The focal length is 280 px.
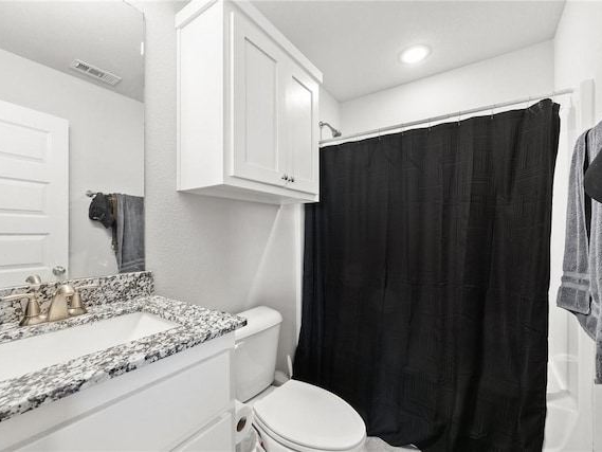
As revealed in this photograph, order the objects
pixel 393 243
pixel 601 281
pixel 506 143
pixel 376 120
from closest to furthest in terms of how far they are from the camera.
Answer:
pixel 601 281
pixel 506 143
pixel 393 243
pixel 376 120

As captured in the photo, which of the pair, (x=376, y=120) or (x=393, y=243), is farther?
(x=376, y=120)

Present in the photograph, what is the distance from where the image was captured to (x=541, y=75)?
177cm

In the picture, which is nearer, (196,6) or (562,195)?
(196,6)

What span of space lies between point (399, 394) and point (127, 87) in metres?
2.00

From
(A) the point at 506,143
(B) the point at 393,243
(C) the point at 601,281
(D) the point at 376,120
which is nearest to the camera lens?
(C) the point at 601,281

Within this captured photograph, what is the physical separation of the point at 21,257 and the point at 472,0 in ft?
7.21

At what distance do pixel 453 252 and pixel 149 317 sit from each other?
4.64 feet

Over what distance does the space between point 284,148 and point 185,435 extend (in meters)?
1.11

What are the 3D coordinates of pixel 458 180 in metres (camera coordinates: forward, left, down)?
(1.45, -0.81, -0.23)

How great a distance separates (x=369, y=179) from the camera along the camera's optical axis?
1.72 m

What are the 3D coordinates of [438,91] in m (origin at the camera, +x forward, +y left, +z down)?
(2.06, -1.01, -0.99)

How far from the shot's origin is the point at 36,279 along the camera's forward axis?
0.82 m

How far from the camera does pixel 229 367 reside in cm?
80

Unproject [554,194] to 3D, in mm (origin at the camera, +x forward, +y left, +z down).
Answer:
(1697, -1513, -189)

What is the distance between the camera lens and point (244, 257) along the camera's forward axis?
5.09ft

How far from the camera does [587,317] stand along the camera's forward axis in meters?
0.83

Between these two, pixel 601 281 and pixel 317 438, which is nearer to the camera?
pixel 601 281

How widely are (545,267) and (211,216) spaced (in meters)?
1.54

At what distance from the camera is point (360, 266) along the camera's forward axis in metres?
1.72

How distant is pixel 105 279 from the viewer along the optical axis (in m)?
0.97

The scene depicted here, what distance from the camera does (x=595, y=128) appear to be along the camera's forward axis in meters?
0.82

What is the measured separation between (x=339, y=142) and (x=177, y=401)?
1721mm
